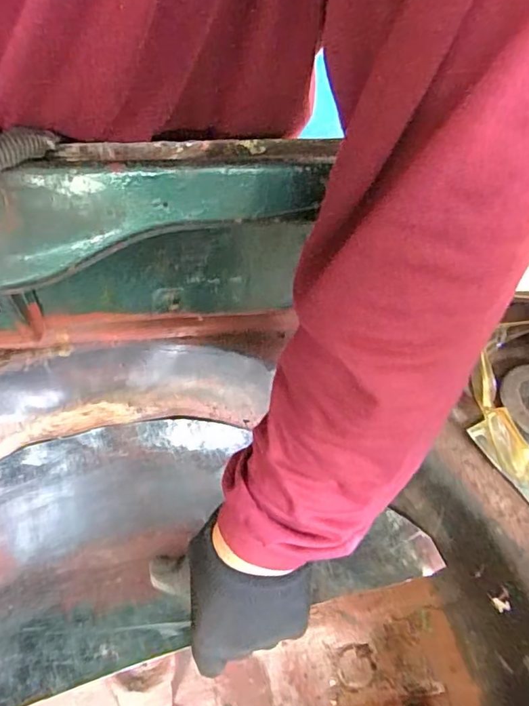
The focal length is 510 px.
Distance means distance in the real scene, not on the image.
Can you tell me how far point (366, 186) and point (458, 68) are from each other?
0.051 metres

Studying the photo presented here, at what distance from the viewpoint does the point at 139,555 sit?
0.458 metres

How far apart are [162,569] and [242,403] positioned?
0.663 ft

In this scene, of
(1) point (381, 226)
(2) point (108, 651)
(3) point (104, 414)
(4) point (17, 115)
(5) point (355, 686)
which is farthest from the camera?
(3) point (104, 414)

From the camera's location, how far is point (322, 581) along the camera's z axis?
45.3cm

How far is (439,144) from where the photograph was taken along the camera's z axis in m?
0.176

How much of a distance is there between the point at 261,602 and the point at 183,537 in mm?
140

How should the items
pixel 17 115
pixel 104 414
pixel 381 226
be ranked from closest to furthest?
pixel 381 226
pixel 17 115
pixel 104 414

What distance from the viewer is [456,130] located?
6.79 inches

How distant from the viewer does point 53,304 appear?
0.407 meters

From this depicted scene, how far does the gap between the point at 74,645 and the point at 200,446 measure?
23.7cm

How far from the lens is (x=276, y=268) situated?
41.8 centimetres

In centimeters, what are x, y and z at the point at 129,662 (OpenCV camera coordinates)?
(-10.3, 23.5, 38.0)

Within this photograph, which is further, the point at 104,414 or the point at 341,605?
the point at 104,414

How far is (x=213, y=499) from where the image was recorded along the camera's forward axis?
0.526 meters

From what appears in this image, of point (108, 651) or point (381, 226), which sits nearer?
point (381, 226)

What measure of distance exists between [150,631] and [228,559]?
0.114m

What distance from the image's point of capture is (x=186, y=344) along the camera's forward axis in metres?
0.513

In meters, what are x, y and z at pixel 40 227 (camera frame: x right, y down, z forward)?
(-0.116, -0.065, 0.258)

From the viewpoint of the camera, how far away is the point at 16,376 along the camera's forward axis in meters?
0.479

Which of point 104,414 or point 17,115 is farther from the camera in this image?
point 104,414

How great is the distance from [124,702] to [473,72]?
0.474 meters

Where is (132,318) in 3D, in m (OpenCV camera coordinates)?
(-0.119, -0.031, 0.450)
